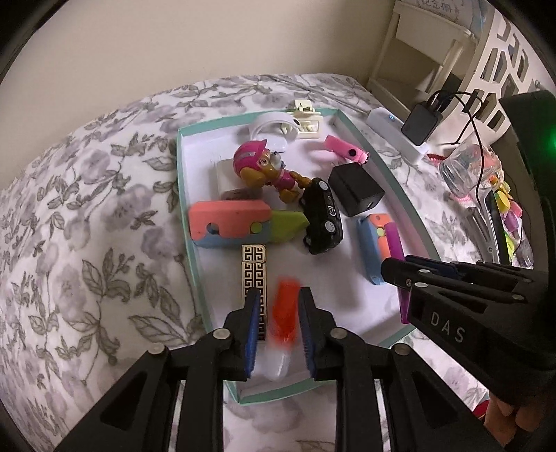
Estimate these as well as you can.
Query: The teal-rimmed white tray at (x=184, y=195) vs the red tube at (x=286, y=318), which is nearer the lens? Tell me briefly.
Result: The red tube is nearer the lens.
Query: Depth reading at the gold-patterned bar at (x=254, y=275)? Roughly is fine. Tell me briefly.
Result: It's 7in away.
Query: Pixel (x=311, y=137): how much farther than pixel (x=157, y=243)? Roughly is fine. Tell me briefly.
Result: About 3in further away.
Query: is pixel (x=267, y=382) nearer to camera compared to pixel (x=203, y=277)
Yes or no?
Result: yes
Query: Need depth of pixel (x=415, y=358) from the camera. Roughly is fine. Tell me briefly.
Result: Pixel (x=415, y=358) sits about 2in away.
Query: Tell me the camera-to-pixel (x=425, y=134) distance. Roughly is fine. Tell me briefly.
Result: Approximately 9in.
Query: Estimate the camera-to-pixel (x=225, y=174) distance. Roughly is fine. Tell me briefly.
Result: Pixel (x=225, y=174) sits about 8in away.
